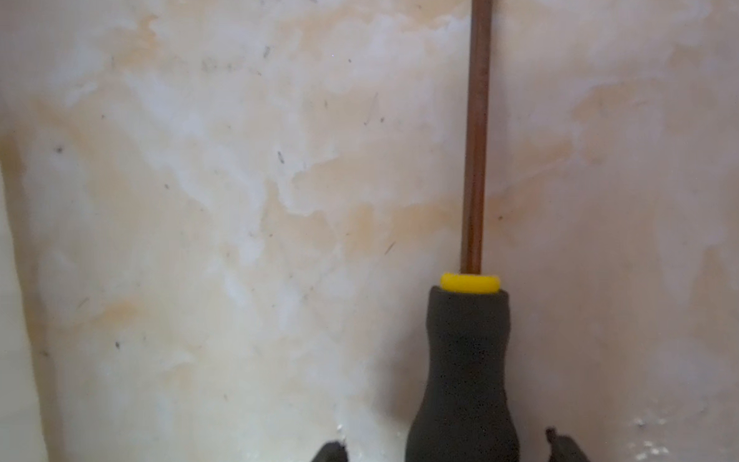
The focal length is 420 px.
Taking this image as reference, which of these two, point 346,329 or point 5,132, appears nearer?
point 346,329

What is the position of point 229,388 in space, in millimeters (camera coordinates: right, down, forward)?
(-37, 41, 125)

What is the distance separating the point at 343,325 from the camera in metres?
0.11

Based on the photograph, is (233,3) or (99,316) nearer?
(233,3)

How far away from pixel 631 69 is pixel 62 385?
178 mm

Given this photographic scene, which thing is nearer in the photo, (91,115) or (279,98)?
(279,98)

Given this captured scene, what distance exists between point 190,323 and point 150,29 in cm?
7.7

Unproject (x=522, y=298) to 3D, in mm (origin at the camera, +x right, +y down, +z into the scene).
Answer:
(37, 15, 95)

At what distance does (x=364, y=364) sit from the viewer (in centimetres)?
11.0

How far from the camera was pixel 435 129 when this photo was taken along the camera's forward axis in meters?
0.10

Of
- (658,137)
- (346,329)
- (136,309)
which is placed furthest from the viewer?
(136,309)

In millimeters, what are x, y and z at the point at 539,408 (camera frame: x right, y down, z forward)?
(41, 40, 94)

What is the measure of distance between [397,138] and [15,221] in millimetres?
122

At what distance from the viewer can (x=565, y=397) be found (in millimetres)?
92

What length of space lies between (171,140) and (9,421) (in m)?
0.09

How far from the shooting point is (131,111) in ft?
0.43

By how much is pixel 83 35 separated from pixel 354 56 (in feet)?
0.27

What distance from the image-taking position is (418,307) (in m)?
0.10

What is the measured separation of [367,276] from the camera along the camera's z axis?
10.9 cm

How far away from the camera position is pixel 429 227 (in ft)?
0.34

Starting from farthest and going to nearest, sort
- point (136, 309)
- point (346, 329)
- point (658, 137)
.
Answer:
point (136, 309)
point (346, 329)
point (658, 137)

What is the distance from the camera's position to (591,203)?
0.09 m

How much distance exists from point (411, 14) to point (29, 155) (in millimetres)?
121
